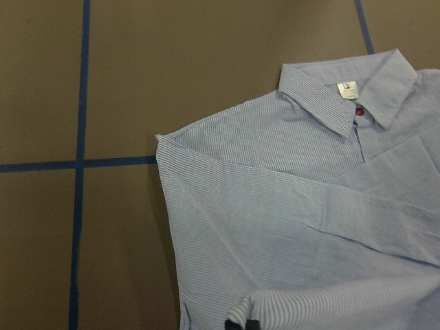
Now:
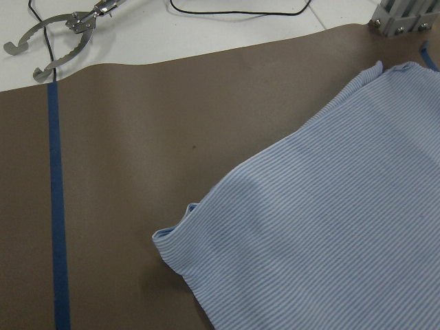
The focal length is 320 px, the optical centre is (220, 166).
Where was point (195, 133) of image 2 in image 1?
out of view
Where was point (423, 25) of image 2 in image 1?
out of view
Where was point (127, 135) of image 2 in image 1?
out of view
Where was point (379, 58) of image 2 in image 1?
out of view
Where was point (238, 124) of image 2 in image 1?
out of view
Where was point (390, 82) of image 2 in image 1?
out of view
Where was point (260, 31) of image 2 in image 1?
out of view
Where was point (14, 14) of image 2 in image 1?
out of view
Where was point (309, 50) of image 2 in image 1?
out of view
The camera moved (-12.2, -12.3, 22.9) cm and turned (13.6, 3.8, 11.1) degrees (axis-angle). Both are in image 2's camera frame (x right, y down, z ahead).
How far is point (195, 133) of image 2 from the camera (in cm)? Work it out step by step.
Match in image 1: out of view, so can't triangulate
Depth by eye ≈ 29.7 cm
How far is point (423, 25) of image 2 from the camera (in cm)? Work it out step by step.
Match in image 1: out of view, so can't triangulate
Depth by eye ≈ 36.5 cm
